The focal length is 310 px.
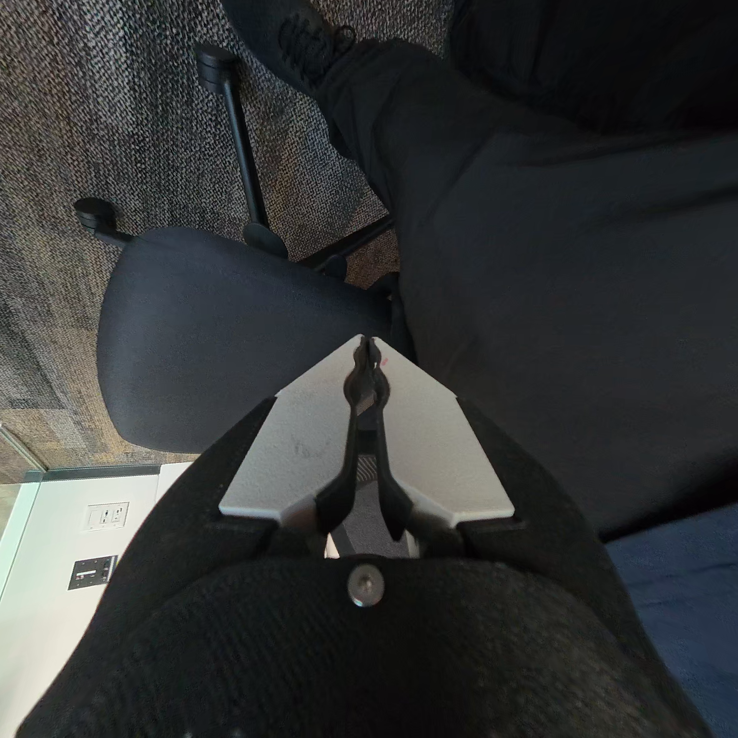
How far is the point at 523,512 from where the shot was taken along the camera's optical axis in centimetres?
6.4

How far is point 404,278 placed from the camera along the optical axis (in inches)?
10.64

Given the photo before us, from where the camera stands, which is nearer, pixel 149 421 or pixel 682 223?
pixel 682 223

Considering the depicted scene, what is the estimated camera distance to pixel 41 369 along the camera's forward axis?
3.327 ft

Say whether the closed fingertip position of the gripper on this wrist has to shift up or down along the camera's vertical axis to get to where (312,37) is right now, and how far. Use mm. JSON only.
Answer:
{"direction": "up", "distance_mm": 477}

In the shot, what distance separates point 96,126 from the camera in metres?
0.555

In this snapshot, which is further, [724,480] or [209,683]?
[724,480]

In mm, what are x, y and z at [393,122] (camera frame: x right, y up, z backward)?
(25, 250, -315)

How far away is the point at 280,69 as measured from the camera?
1.652 feet

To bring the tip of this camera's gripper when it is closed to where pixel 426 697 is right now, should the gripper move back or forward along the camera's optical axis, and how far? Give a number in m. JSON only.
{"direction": "back", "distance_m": 0.113}

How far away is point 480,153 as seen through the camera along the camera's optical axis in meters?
0.212

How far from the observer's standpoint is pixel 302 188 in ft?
2.342

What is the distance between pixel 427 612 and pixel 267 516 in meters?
0.035

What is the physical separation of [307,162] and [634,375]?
73.8 centimetres

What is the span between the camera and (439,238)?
0.734 ft

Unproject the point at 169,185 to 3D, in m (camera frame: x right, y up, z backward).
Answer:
(-0.421, 0.387, -0.654)

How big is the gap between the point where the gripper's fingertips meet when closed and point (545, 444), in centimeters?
11.4

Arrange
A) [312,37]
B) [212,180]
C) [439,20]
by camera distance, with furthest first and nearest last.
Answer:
[212,180] → [439,20] → [312,37]

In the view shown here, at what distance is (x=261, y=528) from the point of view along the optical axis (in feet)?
0.203

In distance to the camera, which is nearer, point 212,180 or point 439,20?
point 439,20

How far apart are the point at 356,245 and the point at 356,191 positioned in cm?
15.8

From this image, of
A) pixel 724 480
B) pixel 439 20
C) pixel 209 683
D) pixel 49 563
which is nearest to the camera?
pixel 209 683

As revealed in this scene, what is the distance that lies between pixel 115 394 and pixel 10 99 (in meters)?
0.519

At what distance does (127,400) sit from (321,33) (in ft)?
2.048

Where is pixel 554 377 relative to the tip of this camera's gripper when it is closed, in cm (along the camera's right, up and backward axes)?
(9.8, -1.9, -1.1)

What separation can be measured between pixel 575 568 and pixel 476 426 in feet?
0.121

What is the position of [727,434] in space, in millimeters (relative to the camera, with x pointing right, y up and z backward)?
(145, -27, -125)
